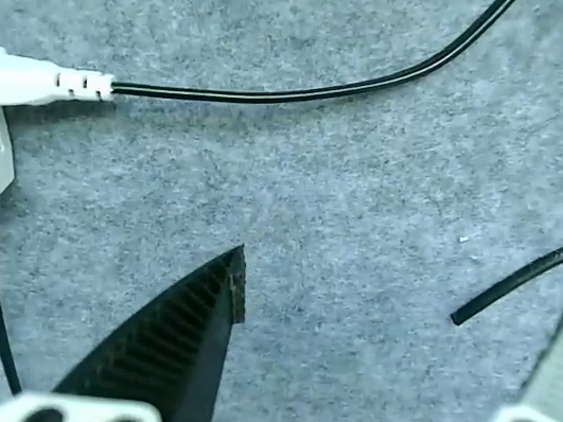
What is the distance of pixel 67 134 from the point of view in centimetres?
16.6

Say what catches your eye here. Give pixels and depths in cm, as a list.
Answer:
- white plug (20, 81): 13.6 cm

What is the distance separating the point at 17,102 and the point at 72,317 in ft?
0.320

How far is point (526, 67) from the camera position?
0.514ft

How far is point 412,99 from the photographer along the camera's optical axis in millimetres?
161

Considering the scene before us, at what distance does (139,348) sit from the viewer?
93 mm

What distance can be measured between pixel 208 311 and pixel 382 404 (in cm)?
14.1

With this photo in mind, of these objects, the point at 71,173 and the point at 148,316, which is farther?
the point at 71,173

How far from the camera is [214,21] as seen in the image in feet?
0.492

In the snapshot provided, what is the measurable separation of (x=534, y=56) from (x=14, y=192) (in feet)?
0.610

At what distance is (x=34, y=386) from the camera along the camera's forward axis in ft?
0.704

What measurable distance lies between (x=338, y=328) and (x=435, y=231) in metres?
0.057

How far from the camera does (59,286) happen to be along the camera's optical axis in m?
0.192

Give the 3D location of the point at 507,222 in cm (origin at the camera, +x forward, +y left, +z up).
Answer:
(18.1, -8.4, -0.4)

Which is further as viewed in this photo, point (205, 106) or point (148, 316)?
point (205, 106)

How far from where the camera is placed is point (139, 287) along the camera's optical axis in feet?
0.632

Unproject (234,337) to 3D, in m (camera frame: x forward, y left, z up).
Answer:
(0.204, 0.020, -0.054)

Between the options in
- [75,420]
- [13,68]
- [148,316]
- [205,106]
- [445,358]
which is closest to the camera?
[75,420]
